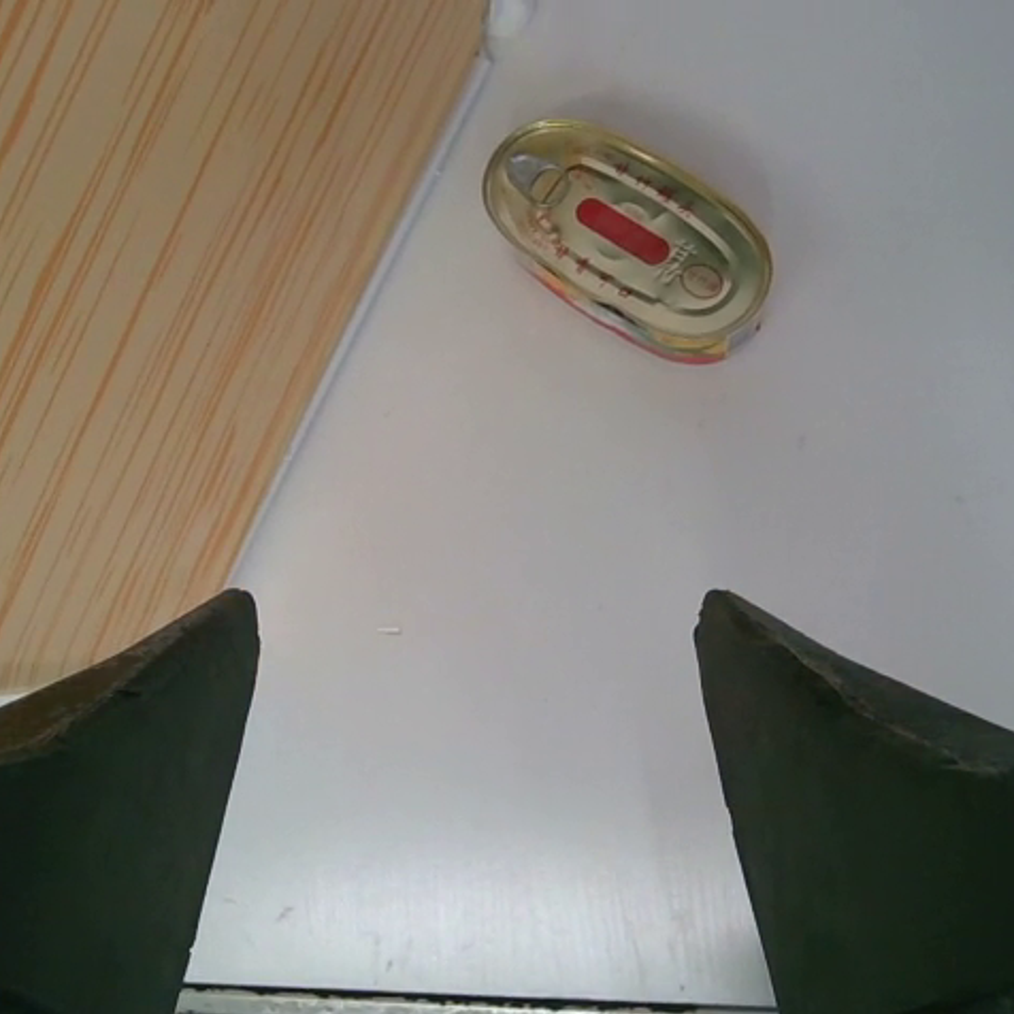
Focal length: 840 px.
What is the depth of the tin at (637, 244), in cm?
40.2
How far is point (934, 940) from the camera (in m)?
0.073
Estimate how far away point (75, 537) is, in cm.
33.1
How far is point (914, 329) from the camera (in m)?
0.382
